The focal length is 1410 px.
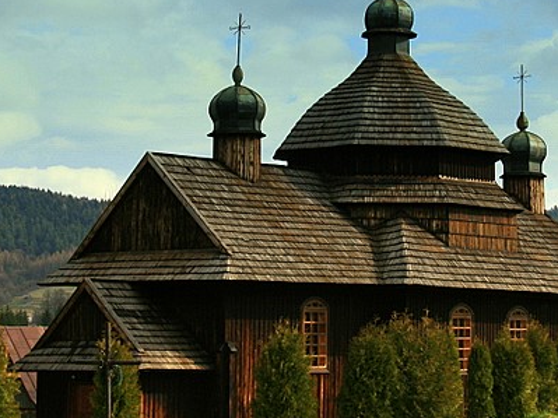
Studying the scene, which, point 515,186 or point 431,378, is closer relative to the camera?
point 431,378

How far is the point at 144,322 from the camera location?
90.9ft

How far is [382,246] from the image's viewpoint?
3071 cm

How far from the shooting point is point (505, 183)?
4026 centimetres

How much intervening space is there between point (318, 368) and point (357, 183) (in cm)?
507

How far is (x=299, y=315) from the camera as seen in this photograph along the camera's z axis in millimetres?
28992

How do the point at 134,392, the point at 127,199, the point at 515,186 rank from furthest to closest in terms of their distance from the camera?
the point at 515,186 > the point at 127,199 > the point at 134,392

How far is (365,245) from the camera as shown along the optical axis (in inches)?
1207

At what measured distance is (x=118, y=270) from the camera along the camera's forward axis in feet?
96.3

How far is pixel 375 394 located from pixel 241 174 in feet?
18.9

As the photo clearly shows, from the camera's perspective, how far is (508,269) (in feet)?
106

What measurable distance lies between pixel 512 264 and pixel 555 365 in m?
2.51

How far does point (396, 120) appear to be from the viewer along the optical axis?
107 feet

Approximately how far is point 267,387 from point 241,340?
108 centimetres

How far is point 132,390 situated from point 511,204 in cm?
1161

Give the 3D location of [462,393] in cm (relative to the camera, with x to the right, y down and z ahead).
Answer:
(388, 390, 2974)

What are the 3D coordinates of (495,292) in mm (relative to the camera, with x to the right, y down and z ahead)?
(4930, 1909, 31907)

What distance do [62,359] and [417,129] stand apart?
10299 mm

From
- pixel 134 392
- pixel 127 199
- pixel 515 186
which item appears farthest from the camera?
pixel 515 186

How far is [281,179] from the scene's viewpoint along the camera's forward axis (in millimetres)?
31598

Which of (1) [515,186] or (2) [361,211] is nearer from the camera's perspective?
(2) [361,211]

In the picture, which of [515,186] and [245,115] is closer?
[245,115]

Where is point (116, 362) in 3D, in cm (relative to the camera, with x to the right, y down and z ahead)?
(-232, 220, 2027)
